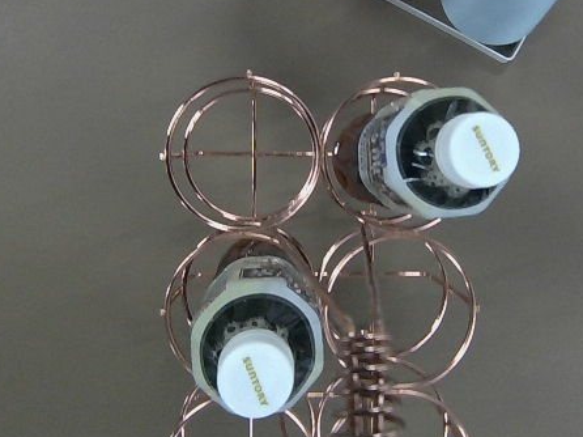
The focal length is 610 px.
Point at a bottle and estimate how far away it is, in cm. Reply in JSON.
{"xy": [256, 300], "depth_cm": 29.9}
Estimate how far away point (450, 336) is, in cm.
51.7
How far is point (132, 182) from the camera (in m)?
0.526
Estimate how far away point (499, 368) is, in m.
0.516
